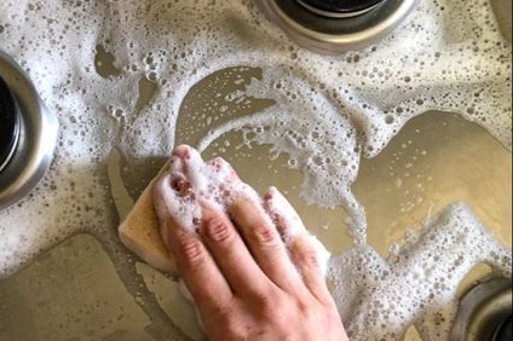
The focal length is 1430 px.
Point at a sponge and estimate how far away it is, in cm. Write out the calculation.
Position in the image: (147, 231)
Endpoints: (144, 189), (156, 269)
Span in the image = √((156 - 144)² + (269 - 189)²) = 81 px
Real span ≈ 4.3 cm
Distance from the camera = focal length × real span / span in the image = 1430 × 4.3 / 81 = 75.9 cm
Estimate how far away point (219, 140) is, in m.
0.790
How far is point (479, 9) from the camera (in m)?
0.821
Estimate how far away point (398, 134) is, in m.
0.806
